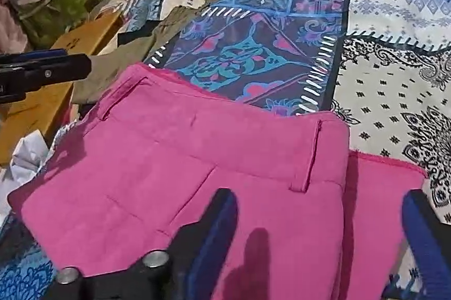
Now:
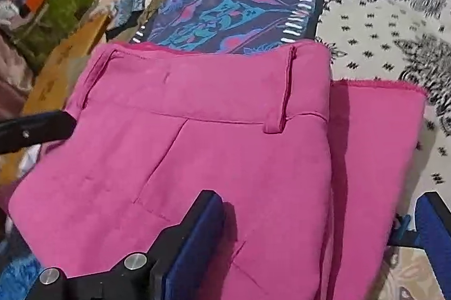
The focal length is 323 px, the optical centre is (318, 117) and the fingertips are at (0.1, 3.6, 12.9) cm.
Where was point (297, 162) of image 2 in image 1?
[315, 222]
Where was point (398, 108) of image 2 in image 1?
[401, 185]
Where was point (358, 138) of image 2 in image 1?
[364, 206]
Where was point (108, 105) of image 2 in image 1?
[132, 130]
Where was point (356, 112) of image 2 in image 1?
[365, 182]
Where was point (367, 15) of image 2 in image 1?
[380, 81]
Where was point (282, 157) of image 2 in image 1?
[302, 216]
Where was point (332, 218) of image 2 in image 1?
[339, 274]
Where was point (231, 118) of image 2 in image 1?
[258, 172]
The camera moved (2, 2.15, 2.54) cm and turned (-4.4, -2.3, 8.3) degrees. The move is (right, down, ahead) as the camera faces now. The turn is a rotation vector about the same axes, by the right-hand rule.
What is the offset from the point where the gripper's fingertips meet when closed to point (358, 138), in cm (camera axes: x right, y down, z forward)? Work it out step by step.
In image 1: (364, 206)
Lens distortion: too large to triangulate
Depth by eye ≈ 13.9 cm
Right of the camera = (x − centre x) × depth ÷ focal length = (358 − 318) × 13.9 ÷ 323 = 1.7 cm
Down from the camera = (y − centre y) × depth ÷ focal length = (138 − 117) × 13.9 ÷ 323 = 0.9 cm
From the fingertips = (right, down, depth) − fingertips = (1.7, 0.9, 13.9) − (0.1, 3.6, 12.9) = (1.6, -2.7, 1.0) cm
Between the fingers? no
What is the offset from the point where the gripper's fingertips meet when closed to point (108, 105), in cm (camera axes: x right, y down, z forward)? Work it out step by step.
In image 1: (132, 130)
Lens distortion: too large to triangulate
Depth by eye ≈ 17.6 cm
Right of the camera ≈ -13.5 cm
Down from the camera ≈ -0.8 cm
From the fingertips = (right, down, depth) − fingertips = (-13.5, -0.8, 17.6) − (0.1, 3.6, 12.9) = (-13.6, -4.4, 4.7) cm
Between the fingers? no
